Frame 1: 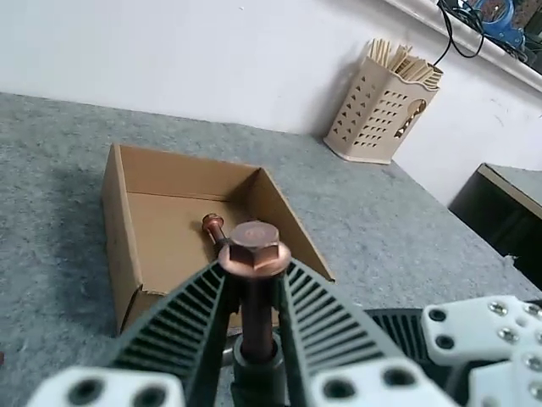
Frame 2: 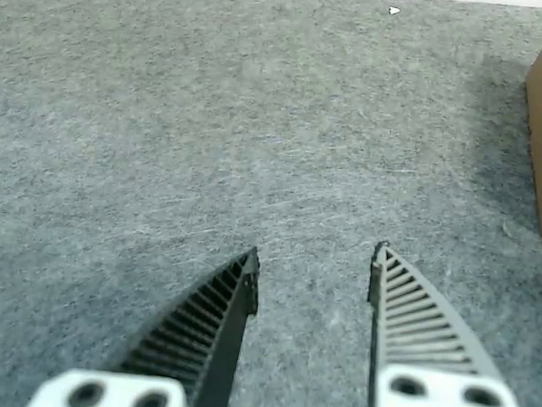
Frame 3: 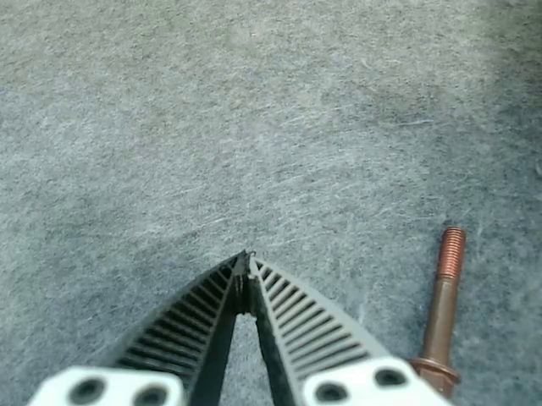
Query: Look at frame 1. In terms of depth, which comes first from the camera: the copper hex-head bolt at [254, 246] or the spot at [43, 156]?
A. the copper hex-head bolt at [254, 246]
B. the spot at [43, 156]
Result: A
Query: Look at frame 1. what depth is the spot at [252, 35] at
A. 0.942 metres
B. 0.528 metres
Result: B
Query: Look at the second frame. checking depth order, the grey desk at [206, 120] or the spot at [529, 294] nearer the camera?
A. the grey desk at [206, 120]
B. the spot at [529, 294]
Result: B
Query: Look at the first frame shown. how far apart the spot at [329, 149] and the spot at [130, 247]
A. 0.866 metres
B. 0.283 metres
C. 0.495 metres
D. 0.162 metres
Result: C
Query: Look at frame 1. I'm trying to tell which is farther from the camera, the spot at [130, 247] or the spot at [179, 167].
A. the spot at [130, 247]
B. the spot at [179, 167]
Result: B
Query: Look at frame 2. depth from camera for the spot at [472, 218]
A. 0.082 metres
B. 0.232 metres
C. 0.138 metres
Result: B
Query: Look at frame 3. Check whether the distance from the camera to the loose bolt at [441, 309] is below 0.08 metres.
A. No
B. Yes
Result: A
